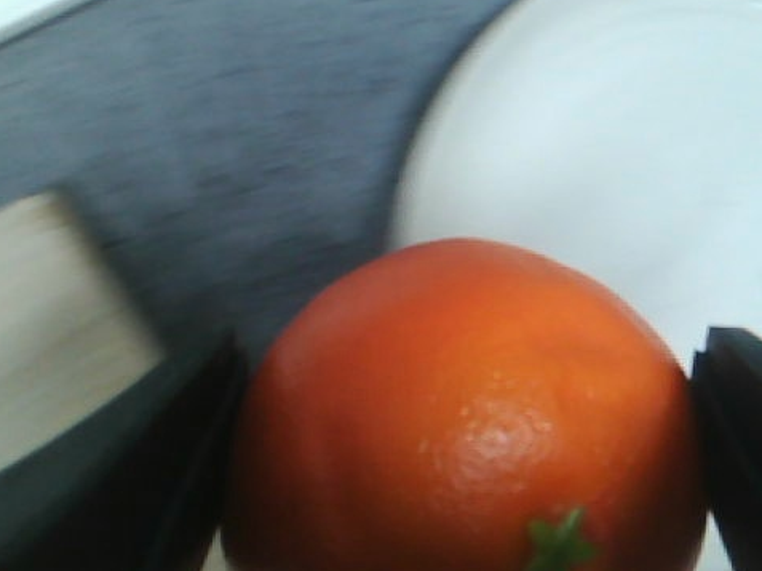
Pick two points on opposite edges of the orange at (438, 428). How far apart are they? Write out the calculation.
Actual span ~ 6.0 cm
Edge pixels: (238, 428), (694, 428)
Apparent span = 694 - 238 = 456 px
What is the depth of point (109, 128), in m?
0.202
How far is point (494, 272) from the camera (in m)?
0.103
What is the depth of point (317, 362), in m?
0.097
